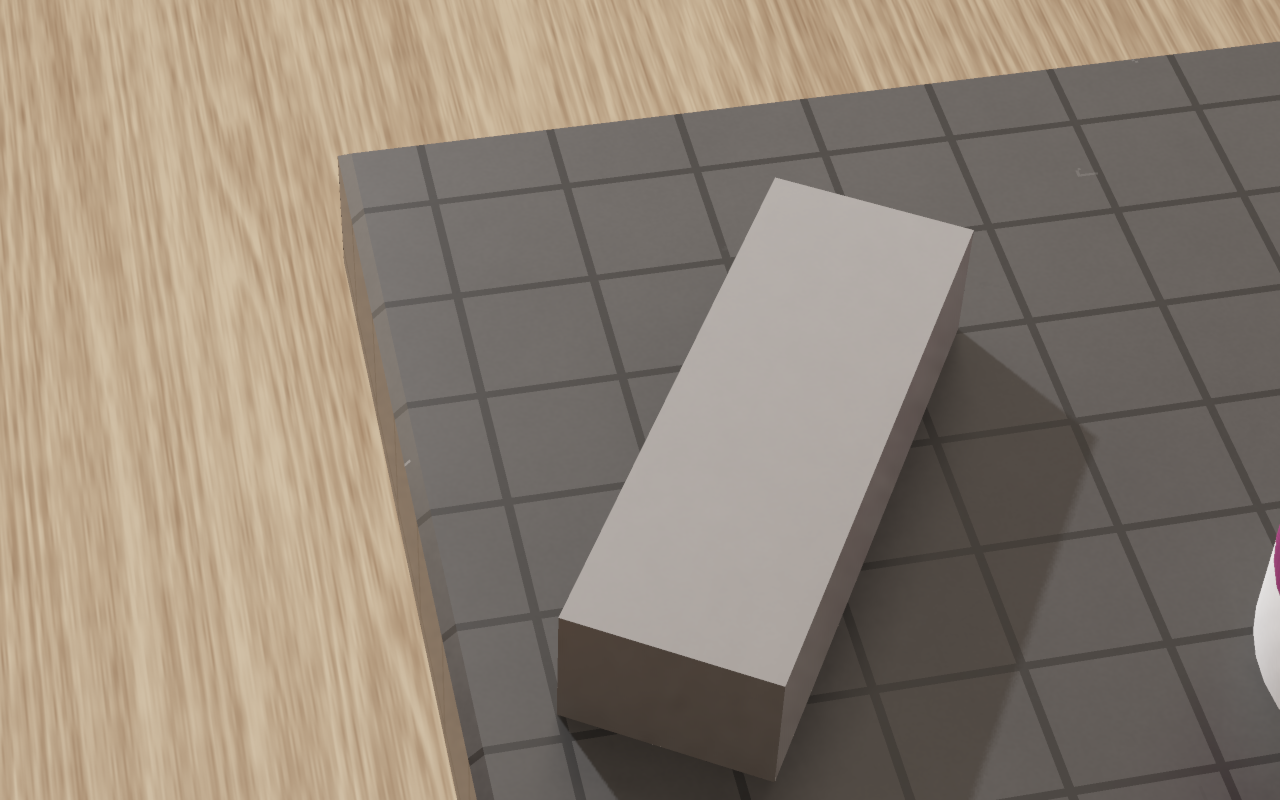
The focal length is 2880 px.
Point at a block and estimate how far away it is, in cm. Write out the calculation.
Pixel: (763, 481)
Endpoints: (653, 427), (880, 518)
Size in pixels = sqrt((880 - 653)^2 + (518 - 427)^2) = 245 px
Physical size ≈ 3.5 cm
Distance = focal length * physical size / size in pixels = 2880 * 3.5 / 245 = 41.1 cm
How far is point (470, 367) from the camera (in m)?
0.42
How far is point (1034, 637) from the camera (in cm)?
39.3
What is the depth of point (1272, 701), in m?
0.39
